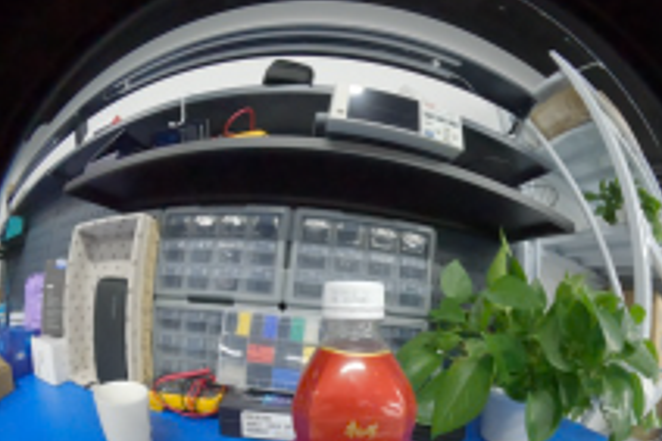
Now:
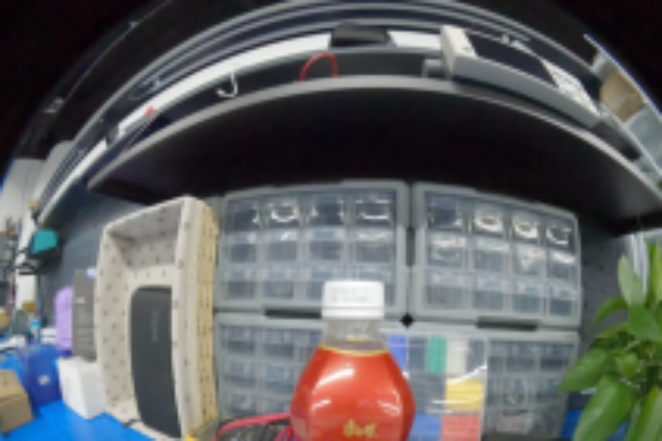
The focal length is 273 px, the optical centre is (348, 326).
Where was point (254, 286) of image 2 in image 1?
[181, 279]
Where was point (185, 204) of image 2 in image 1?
[140, 219]
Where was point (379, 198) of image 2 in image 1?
[270, 219]
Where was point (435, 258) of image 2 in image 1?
[304, 263]
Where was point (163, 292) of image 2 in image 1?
[121, 282]
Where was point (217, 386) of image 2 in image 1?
[152, 353]
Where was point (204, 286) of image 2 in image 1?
[147, 278]
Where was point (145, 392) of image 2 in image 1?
[103, 358]
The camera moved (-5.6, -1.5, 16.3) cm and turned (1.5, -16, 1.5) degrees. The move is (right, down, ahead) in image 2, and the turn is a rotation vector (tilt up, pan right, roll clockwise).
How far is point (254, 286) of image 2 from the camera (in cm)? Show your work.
Same point in image 1: (181, 279)
Lens distortion: too large to triangulate
Depth ≈ 36.9 cm
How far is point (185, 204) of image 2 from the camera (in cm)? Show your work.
Same point in image 1: (140, 219)
Lens distortion: too large to triangulate
Depth ≈ 27.7 cm
